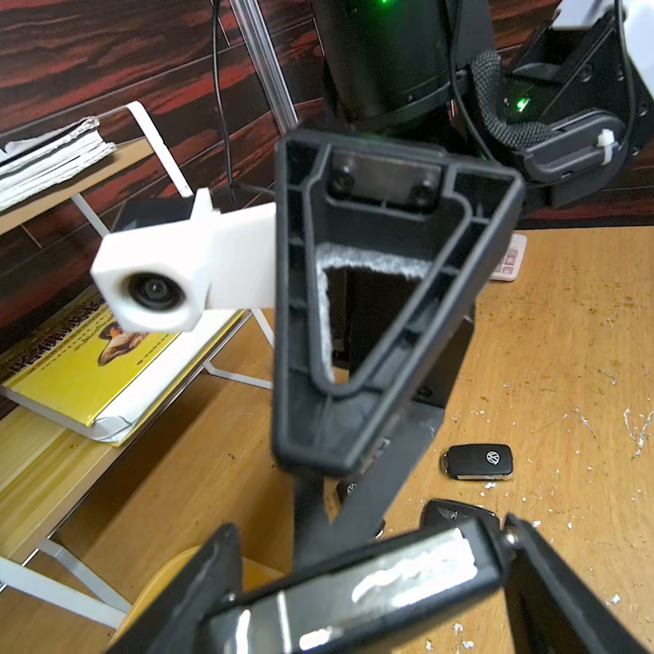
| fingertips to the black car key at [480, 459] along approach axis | 21.1 centimetres |
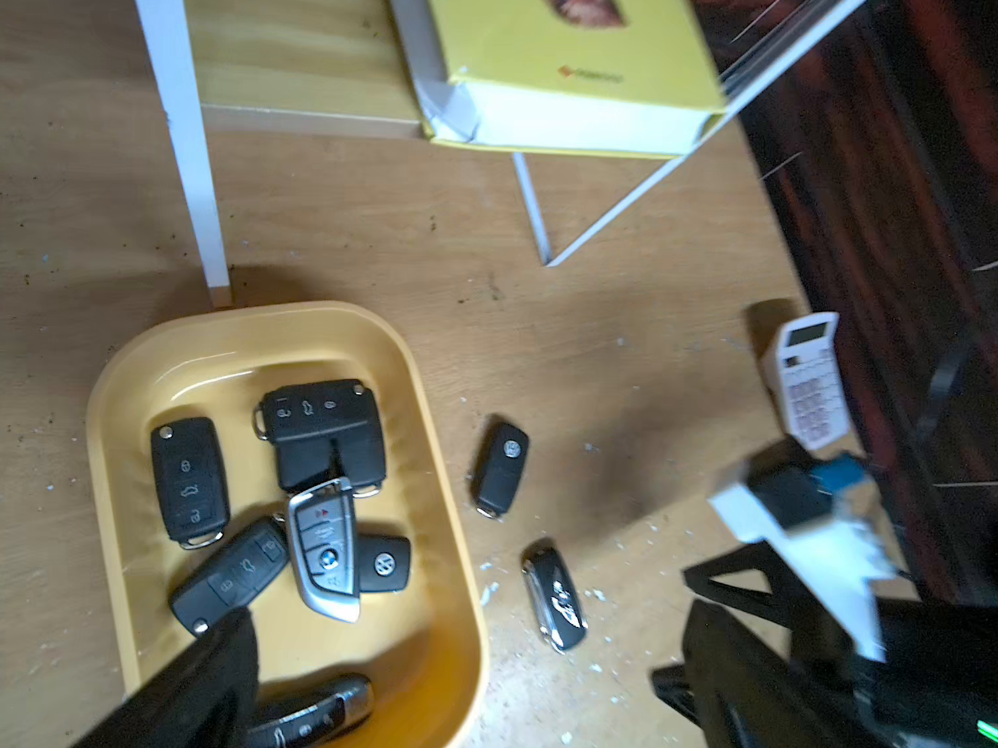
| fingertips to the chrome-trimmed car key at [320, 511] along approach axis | 14.4 centimetres |
